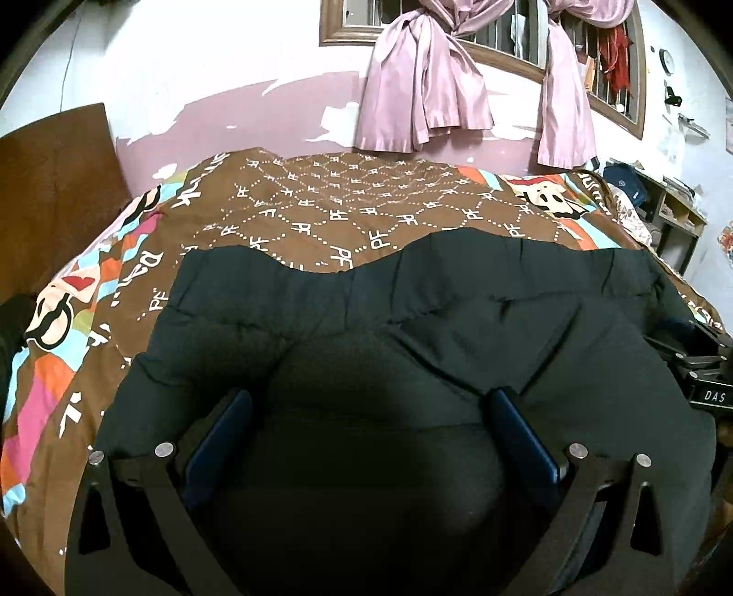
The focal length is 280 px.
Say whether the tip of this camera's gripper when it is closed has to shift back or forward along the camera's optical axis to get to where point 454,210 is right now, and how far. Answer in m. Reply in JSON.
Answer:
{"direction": "forward", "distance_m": 0.281}

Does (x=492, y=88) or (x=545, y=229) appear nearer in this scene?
(x=545, y=229)

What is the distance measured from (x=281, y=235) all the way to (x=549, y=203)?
0.825 metres

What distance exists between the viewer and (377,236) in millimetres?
368

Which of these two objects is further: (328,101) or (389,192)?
(328,101)

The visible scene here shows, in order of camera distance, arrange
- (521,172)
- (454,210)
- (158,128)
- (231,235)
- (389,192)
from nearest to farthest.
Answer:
(231,235) → (454,210) → (389,192) → (158,128) → (521,172)

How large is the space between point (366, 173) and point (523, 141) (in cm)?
74.9

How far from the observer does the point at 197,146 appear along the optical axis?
0.767m

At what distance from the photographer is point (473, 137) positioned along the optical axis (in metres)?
0.873

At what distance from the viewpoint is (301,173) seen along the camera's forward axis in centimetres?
63.1

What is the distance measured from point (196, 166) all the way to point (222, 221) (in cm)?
45.8

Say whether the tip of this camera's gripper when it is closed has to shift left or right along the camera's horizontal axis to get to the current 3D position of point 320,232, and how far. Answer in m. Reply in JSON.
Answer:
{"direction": "left", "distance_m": 0.061}

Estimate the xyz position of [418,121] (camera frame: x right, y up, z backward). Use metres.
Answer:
(0.162, 0.595, -0.734)

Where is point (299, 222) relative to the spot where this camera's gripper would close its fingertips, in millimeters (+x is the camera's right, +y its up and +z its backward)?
(-93, 155, -233)

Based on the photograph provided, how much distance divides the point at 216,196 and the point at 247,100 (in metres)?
0.513

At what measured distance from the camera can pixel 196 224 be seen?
1.401 feet

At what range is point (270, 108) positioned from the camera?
0.740 m

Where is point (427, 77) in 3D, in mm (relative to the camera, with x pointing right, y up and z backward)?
(189, 737, -652)

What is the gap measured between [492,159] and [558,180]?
292mm

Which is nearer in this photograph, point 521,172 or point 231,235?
point 231,235

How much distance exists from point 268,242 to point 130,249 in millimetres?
386

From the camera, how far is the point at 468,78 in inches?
26.80

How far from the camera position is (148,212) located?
1.816 feet

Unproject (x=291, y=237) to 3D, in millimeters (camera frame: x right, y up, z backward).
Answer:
(-94, 90, -330)

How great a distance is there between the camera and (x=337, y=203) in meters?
0.460

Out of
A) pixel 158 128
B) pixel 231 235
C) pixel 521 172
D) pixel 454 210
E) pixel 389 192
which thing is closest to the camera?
pixel 231 235

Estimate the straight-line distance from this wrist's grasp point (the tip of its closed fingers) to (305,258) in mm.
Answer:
207
